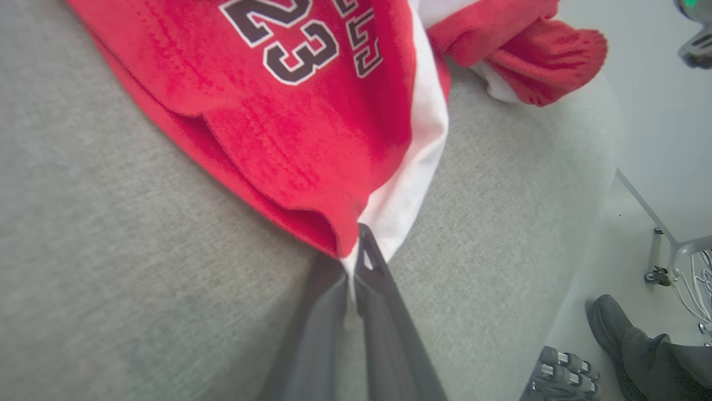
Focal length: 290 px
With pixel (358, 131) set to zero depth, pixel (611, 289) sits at 525 mm.
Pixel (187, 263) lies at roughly 78 mm from the camera.
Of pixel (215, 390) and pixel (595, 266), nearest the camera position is pixel (215, 390).
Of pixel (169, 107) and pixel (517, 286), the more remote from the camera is pixel (517, 286).
